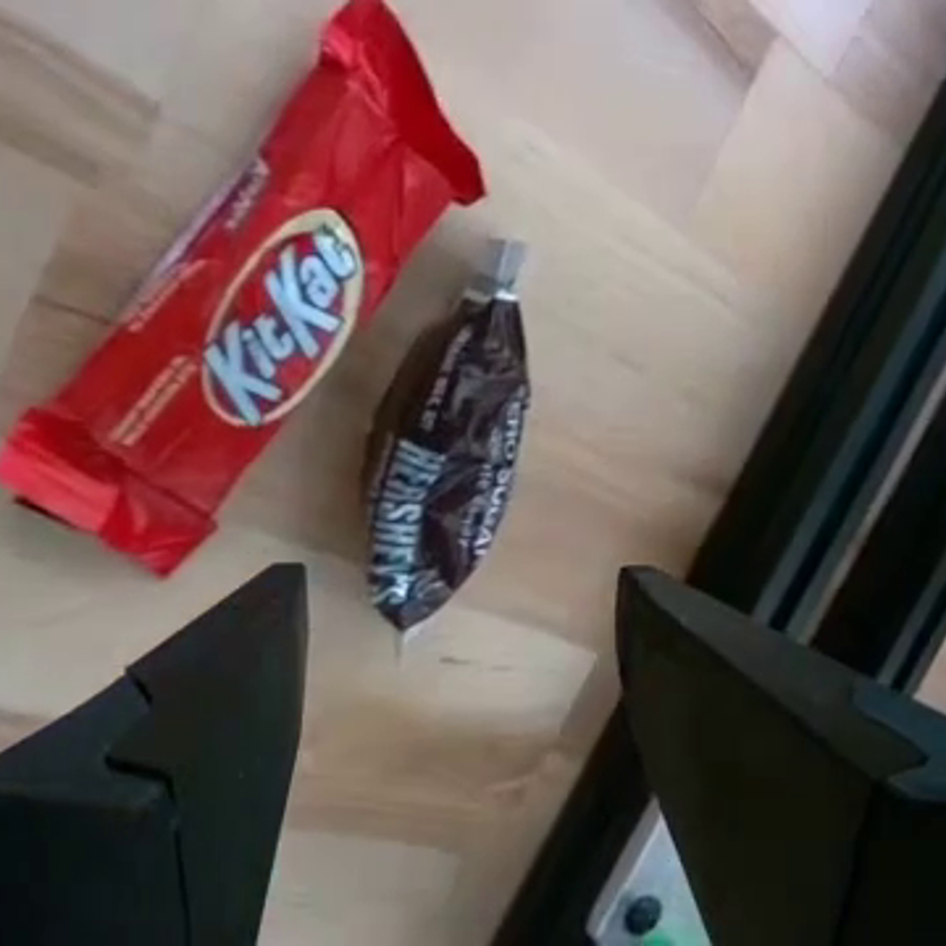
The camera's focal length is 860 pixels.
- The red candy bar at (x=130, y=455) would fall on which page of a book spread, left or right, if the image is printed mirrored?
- right
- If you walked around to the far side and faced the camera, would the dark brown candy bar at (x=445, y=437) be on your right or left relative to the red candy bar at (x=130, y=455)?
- left
